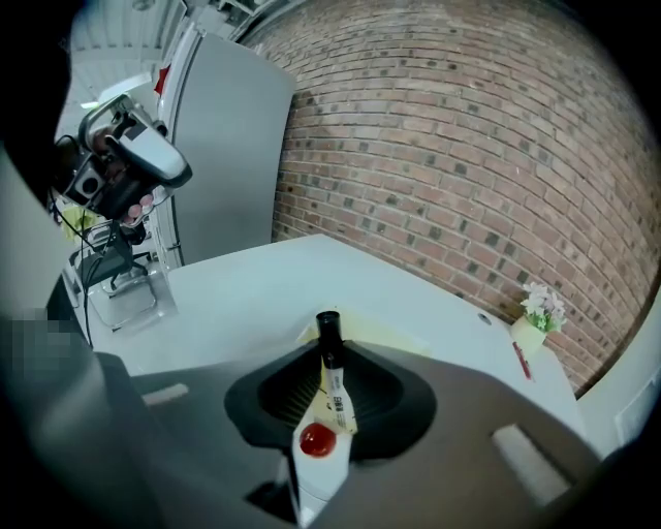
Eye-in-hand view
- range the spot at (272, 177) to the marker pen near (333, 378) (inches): 33.3
